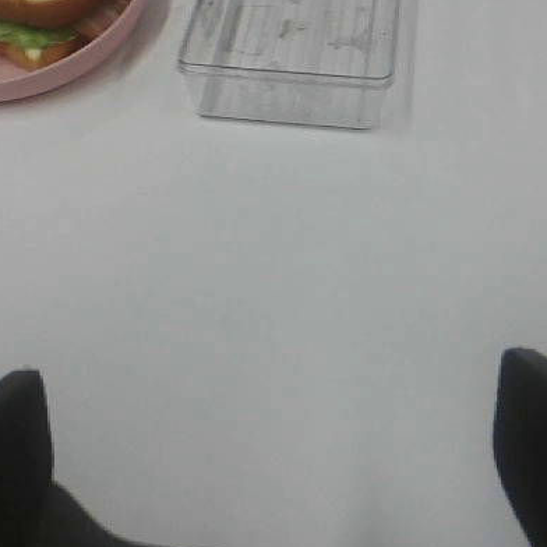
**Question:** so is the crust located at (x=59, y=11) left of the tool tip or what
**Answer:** Yes

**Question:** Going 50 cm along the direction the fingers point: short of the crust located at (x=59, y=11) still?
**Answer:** No

